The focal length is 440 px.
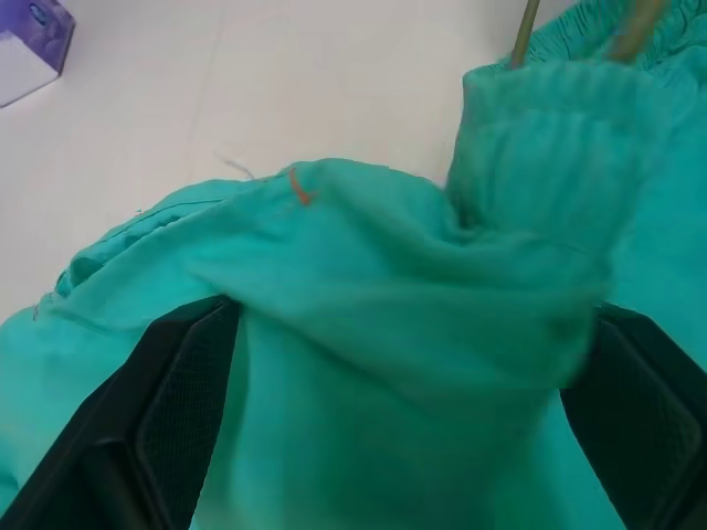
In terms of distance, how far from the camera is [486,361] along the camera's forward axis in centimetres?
7.6

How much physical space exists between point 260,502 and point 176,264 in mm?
64

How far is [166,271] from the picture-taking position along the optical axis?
0.390 feet

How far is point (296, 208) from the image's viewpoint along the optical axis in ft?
0.372

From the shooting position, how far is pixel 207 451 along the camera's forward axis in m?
0.081

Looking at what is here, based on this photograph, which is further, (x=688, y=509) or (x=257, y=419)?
(x=257, y=419)

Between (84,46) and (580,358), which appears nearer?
(580,358)

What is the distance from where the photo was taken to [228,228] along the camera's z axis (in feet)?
0.379

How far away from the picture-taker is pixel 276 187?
116 millimetres

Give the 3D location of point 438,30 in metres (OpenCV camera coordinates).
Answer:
(0.053, -0.149, 0.269)

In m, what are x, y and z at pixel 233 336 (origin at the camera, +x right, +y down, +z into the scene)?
(-0.026, 0.015, 0.094)

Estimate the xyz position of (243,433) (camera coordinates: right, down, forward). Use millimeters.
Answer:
(-25, 38, 100)

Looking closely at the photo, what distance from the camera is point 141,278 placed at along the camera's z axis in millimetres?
121

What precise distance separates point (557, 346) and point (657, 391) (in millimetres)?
19

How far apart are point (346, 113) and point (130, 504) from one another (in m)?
0.245

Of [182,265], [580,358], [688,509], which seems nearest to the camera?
[688,509]

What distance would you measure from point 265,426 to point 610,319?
0.074m

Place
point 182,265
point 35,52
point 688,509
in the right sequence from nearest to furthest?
point 688,509, point 182,265, point 35,52

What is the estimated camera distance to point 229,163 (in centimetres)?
28.9

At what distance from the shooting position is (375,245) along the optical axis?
0.099 metres

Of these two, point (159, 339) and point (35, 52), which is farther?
point (35, 52)

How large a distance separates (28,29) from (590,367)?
0.563 meters

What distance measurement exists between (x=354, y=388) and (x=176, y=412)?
0.037 metres
